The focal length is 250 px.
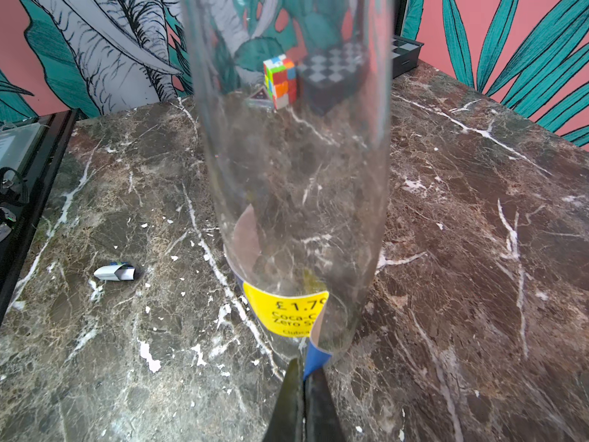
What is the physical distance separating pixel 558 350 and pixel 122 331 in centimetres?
37.0

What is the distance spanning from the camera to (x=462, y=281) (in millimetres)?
229

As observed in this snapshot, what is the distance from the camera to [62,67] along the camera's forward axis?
0.467 meters

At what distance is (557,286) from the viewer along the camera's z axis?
0.714 feet

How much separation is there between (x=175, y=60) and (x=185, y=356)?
0.532 m

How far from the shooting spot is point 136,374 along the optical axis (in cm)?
20.6

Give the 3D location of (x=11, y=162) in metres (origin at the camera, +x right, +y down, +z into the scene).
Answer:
(-0.450, -0.086, 0.408)

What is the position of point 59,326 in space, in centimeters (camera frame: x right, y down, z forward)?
(-22.1, 9.3, 23.6)

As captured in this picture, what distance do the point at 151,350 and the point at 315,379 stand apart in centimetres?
20.0

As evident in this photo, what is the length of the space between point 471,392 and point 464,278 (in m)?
0.091

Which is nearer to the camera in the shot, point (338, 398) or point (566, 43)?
point (338, 398)

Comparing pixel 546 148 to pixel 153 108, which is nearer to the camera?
pixel 546 148

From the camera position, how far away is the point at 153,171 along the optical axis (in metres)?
0.371

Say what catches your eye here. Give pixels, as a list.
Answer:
- yellow price label (284, 310)
- bottle (295, 153)

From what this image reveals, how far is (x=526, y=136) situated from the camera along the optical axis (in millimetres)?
349

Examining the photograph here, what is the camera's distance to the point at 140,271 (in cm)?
26.7

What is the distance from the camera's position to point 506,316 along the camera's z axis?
8.13 inches

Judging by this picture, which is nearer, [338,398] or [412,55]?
[338,398]
